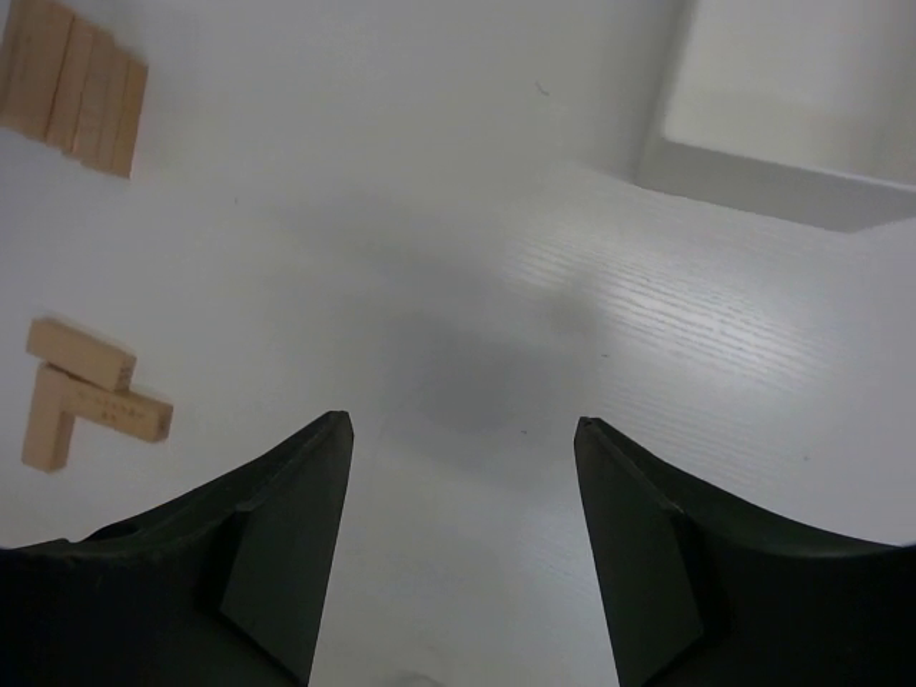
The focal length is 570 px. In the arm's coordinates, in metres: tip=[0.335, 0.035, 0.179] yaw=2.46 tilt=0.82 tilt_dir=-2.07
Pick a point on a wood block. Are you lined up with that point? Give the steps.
Wood block: at (96, 361)
Where the gripper would land if it went straight down: (523, 369)
Offset right in the image ≈ -0.288 m
Offset up in the image ≈ 0.004 m
Image right, in the arm's axes = (cos(yaw), sin(yaw)) = (cos(2.46), sin(2.46)) = (-0.777, 0.630)
Image up, in the arm's axes = (-sin(yaw), cos(yaw)) = (-0.630, -0.777)
Move = offset right * image right + offset up * image up = -0.288 * (-0.777, 0.630) + 0.004 * (-0.630, -0.777) = (0.221, -0.185) m
Goal = tip + move = (0.335, 0.035) + (0.221, -0.185) = (0.556, -0.150) m
Length of the move = sqrt(0.221^2 + (-0.185)^2) = 0.288 m
Lined up (within 0.02 m)? 0.288 >= 0.02, so no
